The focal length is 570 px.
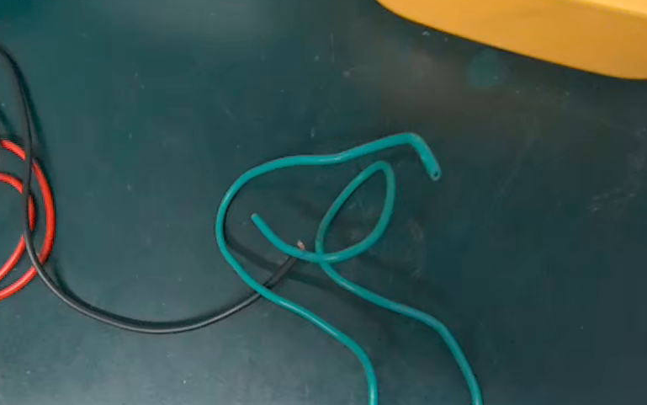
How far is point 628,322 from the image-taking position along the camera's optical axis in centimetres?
21.3

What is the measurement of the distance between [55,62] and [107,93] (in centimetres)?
3.0

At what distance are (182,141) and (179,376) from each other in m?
0.090

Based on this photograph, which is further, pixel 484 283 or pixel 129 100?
pixel 129 100

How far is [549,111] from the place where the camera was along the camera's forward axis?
0.227 metres

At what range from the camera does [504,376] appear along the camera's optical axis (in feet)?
0.691

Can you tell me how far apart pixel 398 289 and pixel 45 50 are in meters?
0.181

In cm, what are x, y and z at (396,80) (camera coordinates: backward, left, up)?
(-23.3, -2.6, 4.3)

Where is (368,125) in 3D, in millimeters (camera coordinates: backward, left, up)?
(-230, -15, 27)

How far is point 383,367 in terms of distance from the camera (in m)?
0.213

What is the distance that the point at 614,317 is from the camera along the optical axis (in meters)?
0.213

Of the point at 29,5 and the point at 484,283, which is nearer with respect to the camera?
the point at 484,283

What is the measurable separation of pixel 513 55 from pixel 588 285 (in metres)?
0.083

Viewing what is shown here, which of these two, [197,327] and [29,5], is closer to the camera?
[197,327]

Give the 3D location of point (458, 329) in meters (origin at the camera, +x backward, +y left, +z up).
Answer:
(-0.214, -0.047, -0.044)

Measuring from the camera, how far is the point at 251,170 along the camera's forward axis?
229 millimetres

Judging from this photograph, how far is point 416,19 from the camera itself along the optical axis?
224 mm

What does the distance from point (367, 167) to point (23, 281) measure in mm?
151

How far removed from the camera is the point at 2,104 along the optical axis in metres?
0.241

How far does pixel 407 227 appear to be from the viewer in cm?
22.2

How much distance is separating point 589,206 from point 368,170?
0.076 metres
